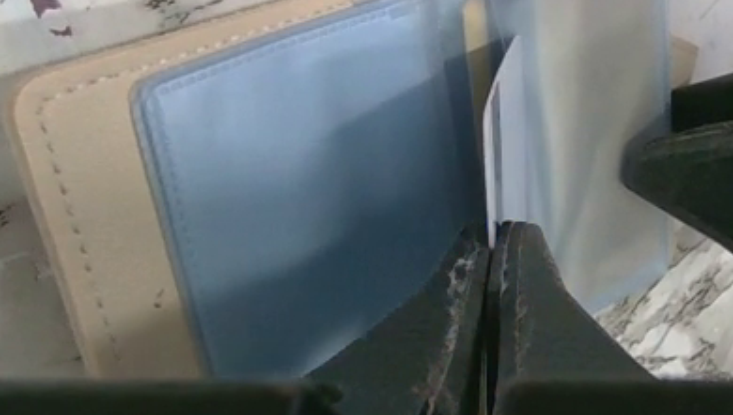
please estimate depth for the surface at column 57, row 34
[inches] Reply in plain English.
I'd estimate 5 inches.

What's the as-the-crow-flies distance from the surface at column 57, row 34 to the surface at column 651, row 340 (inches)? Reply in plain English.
Approximately 7 inches.

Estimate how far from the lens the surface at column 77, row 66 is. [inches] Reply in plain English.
Somewhere near 5 inches.

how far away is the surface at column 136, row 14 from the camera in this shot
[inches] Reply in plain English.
Close to 5 inches.

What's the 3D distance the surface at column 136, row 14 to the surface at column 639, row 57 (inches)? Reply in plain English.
Somewhere around 5 inches.

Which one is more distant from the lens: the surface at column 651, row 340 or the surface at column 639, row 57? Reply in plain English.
My answer is the surface at column 651, row 340.

